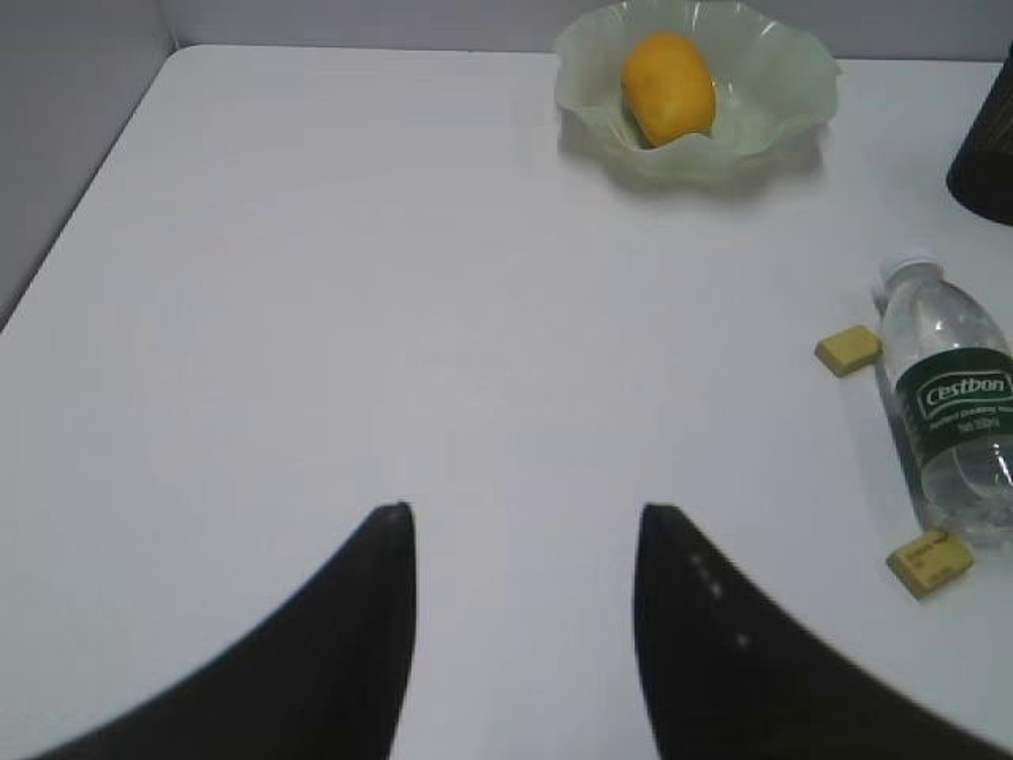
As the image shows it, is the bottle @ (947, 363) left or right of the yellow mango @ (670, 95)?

Right

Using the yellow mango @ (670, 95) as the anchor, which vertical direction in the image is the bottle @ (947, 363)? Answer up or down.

Down

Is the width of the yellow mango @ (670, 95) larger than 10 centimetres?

No

